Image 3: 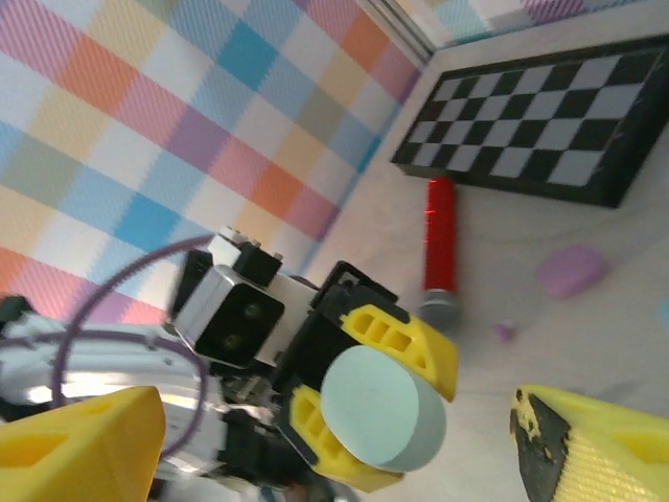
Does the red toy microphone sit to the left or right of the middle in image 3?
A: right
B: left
A

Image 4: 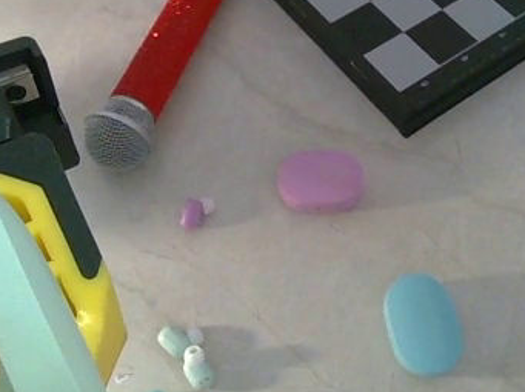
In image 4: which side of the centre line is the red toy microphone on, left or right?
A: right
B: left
B

